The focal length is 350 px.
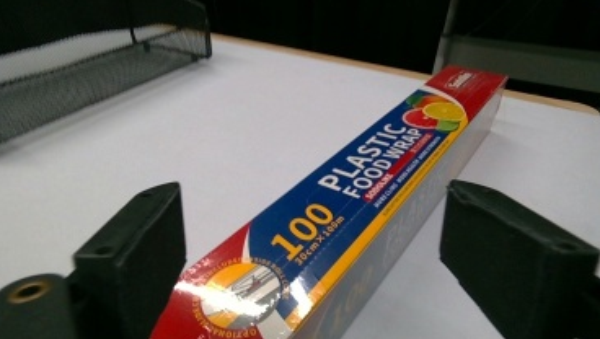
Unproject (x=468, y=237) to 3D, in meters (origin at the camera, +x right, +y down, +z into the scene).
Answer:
(0.040, 0.016, 0.087)

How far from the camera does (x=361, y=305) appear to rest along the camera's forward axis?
7.45 inches

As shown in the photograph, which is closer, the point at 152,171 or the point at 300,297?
the point at 300,297

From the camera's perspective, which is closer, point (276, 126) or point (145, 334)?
point (145, 334)

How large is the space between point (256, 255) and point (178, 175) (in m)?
0.168

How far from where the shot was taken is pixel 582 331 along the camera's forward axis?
2.63 inches

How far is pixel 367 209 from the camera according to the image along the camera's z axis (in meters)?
0.173

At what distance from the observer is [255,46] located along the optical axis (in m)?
0.575

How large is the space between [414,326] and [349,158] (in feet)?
0.320

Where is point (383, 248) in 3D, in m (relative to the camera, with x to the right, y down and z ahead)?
(0.043, 0.041, 0.184)

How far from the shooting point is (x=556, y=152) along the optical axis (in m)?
0.327

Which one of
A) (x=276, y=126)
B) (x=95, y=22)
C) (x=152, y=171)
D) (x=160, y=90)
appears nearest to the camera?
(x=152, y=171)

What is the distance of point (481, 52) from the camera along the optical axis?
5.428 ft

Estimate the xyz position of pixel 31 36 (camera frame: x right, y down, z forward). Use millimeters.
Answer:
(-427, -212, 541)

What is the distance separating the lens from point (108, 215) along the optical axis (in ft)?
0.813

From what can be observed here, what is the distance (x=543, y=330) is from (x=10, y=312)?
0.093 metres

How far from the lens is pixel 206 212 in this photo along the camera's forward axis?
0.256 meters

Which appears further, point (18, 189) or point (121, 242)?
point (18, 189)

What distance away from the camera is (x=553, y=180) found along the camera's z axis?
0.968 feet

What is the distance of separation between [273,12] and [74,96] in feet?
5.312

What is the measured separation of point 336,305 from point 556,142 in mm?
303

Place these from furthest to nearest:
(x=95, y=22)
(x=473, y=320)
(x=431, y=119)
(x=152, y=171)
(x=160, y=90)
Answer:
(x=95, y=22) > (x=160, y=90) > (x=152, y=171) > (x=431, y=119) > (x=473, y=320)

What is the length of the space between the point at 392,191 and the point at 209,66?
39.3cm
